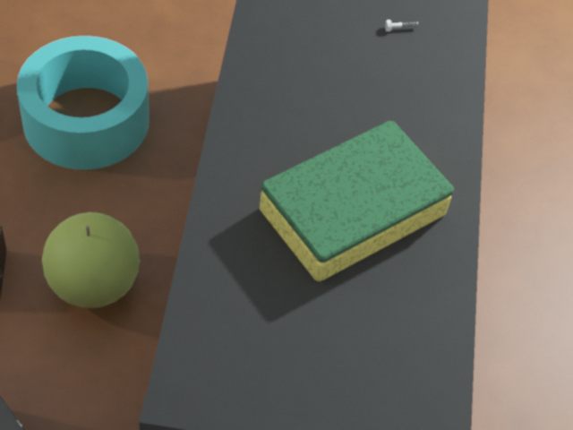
how far apart the surface at (x=215, y=343) and the sponge at (x=354, y=199) I get 4.4 in.
Is the surface at (x=101, y=400) further away from the camera than the sponge at (x=354, y=199)? yes
What's the difference between how far the surface at (x=79, y=55) is and how far the surface at (x=110, y=243) is from the camera? 5.4 in.
Work out whether the surface at (x=120, y=114) or the surface at (x=215, y=343) is the more distant one. My answer is the surface at (x=120, y=114).
How long would a straight line from the surface at (x=543, y=87) to the surface at (x=129, y=100) be? About 15.0 in, straight-line.
